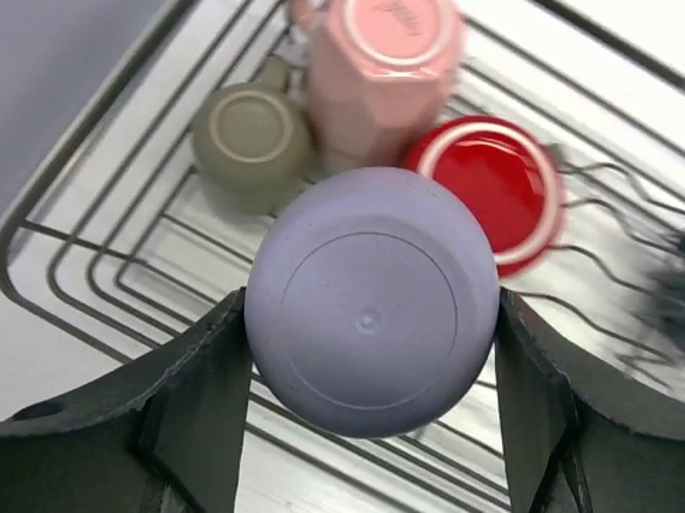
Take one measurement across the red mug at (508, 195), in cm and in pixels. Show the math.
True span ≈ 7.8 cm
Edge pixels: (446, 124), (552, 246)
Span in the image = √((552 - 446)² + (246 - 124)²) = 162 px
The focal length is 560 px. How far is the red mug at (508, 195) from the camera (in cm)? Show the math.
Depth = focal length × true span / span in the image = 560 × 7.8 / 162 = 27.0 cm
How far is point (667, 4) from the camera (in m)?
0.451
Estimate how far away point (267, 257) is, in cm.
12.6
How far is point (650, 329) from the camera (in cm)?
38.6
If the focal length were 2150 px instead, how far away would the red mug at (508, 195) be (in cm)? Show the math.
Depth = focal length × true span / span in the image = 2150 × 7.8 / 162 = 103.5 cm
